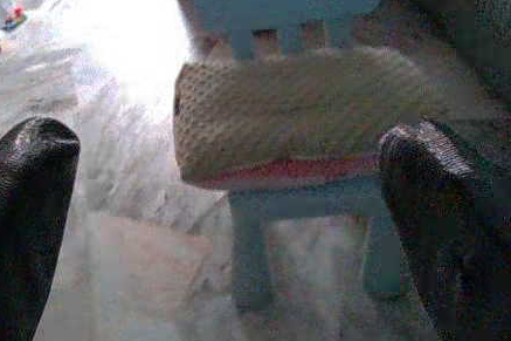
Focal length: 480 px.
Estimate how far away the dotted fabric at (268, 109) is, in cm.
77.8
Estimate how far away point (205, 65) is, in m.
0.907
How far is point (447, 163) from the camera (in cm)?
7.9
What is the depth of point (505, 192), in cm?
6.9
